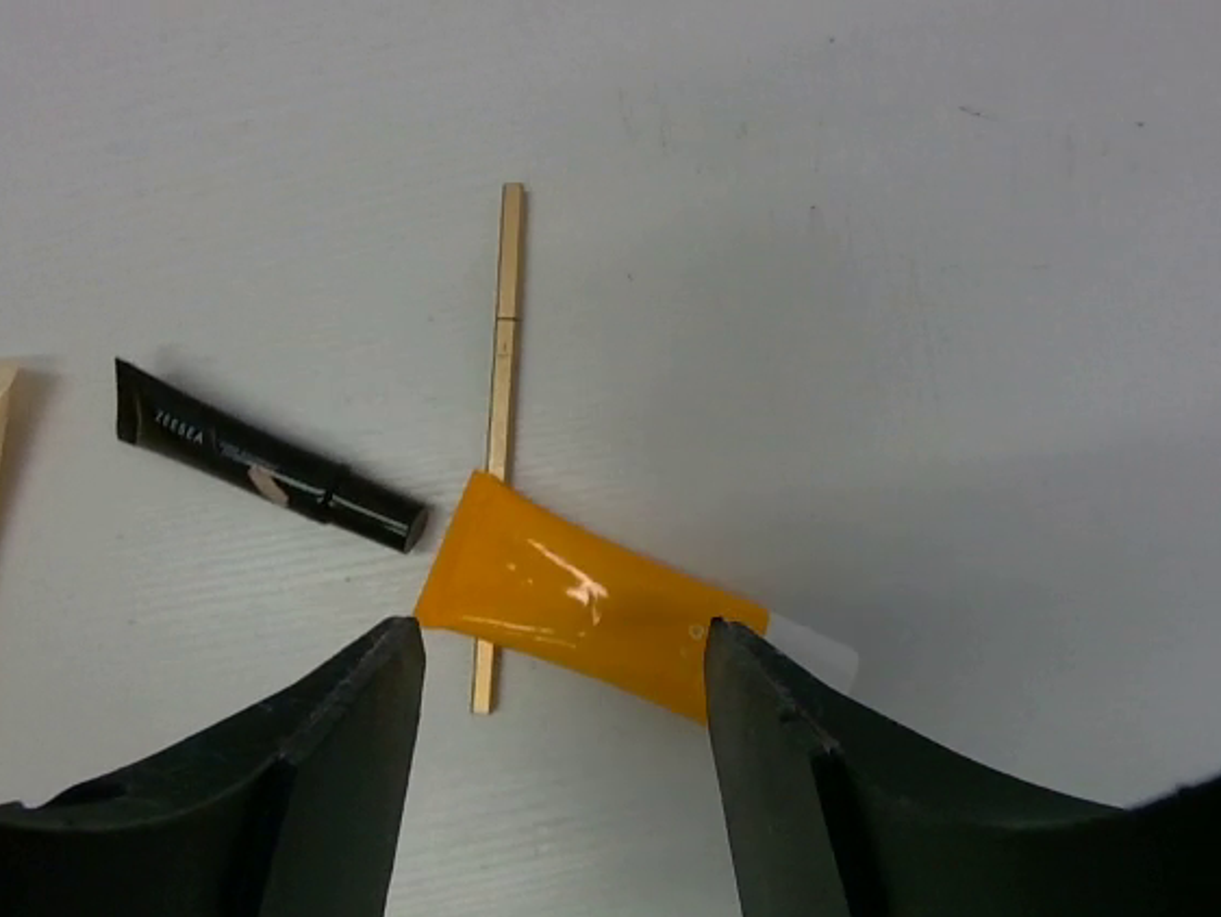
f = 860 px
### Suppose a robot must pull the black tube at <164, 422>, not push it, so it lines up with the image centre. Which side of the black tube at <164, 422> should the gripper hold, left or right?
right

### If the image is read out row by row starting from the top, is the orange tube at <526, 581> reached before the black tube at <164, 422>?
no

### Excluding the object nearer the left edge of the view, which one remains, the black tube at <164, 422> or the orange tube at <526, 581>?
the orange tube

